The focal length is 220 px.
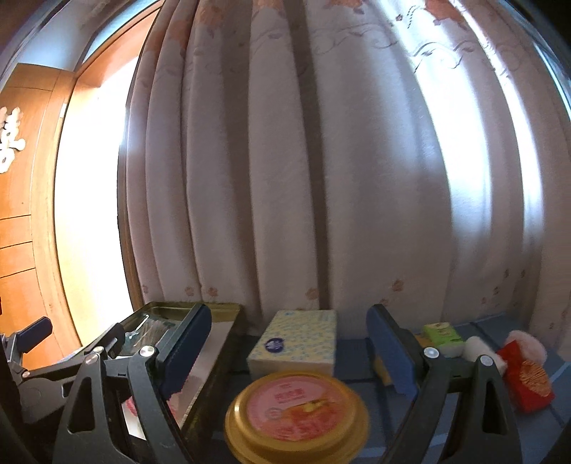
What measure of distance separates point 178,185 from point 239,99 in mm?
166

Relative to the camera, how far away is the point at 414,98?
0.22 metres

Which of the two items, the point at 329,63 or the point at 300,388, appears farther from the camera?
the point at 329,63

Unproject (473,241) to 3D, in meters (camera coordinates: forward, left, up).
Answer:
(0.255, -0.291, 0.006)

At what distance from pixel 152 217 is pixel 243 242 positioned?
0.16 m

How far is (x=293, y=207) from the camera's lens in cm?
28.5

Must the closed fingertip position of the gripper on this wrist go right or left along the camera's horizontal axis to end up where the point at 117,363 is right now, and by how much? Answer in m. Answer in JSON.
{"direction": "left", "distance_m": 0.067}

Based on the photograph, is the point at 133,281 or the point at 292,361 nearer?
the point at 292,361

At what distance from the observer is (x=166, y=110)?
0.919ft

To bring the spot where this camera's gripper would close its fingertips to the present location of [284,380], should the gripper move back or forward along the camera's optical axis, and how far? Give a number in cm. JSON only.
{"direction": "forward", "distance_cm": 3.9}

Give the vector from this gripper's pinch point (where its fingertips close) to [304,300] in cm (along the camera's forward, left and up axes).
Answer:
(18.8, -2.4, -4.5)

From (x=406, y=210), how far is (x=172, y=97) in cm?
41.7

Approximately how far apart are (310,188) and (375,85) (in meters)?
0.18

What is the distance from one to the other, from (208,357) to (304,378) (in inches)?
6.06

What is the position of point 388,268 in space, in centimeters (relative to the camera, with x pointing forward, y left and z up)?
(28.7, -14.1, -3.2)

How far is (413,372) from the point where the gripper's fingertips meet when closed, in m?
0.08

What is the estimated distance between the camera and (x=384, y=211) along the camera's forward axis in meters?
0.27

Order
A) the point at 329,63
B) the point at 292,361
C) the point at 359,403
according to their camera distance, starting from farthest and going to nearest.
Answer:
1. the point at 329,63
2. the point at 292,361
3. the point at 359,403

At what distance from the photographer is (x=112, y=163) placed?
0.40 m

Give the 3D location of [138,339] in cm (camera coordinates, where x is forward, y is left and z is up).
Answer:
(24.6, 22.0, -13.9)

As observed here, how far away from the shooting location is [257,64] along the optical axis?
24.6 centimetres

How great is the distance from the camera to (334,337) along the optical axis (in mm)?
238

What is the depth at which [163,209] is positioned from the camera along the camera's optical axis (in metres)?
0.31

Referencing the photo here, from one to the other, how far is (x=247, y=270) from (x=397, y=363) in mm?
278

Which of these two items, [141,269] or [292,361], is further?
[141,269]

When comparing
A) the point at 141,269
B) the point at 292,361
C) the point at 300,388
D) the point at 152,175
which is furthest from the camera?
the point at 141,269

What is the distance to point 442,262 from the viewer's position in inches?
10.47
